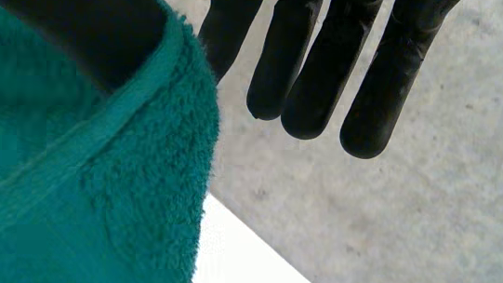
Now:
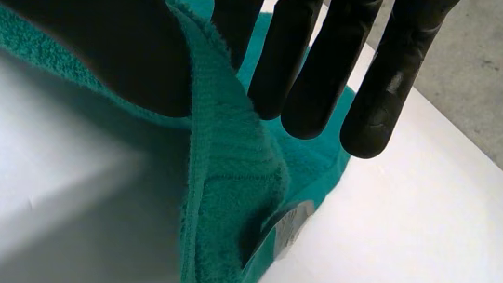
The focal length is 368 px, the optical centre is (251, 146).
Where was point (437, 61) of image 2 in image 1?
[312, 247]
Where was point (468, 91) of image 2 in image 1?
[340, 273]
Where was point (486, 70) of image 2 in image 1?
[351, 255]
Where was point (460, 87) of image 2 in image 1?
[334, 270]
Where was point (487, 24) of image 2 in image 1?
[345, 218]
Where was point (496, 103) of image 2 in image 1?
out of view
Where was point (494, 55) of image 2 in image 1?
[354, 242]
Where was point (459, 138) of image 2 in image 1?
out of view
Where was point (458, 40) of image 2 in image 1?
[326, 230]
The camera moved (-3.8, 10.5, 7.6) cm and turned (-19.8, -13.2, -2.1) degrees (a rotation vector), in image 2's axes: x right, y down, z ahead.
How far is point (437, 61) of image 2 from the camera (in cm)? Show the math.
Same point in image 1: (312, 247)
Lens distortion: small
Corrected for the turn = (312, 247) rotated by (19.8, 13.2, 2.1) degrees = (400, 123)
Disparity in y = 123 - 61 = 62 px
Pixels from centre = 123 - 146 = -23 px
Depth = (focal length * move down - pixels from centre * move ahead) / disparity = (368 * 10.5 - (-23) * 7.6) / 62 = (3864 - (-174.8)) / 62 = 4038.8 / 62 = 65.1 cm
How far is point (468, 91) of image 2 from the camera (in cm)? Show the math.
Same point in image 1: (340, 273)
Lens distortion: small
Corrected for the turn = (340, 273) rotated by (19.8, 13.2, 2.1) degrees = (426, 150)
Disparity in y = 150 - 91 = 59 px
Pixels from centre = 150 - 146 = 4 px
Depth = (focal length * move down - pixels from centre * move ahead) / disparity = (368 * 10.5 - 4 * 7.6) / 59 = (3864 - 30.4) / 59 = 3833.6 / 59 = 65.0 cm
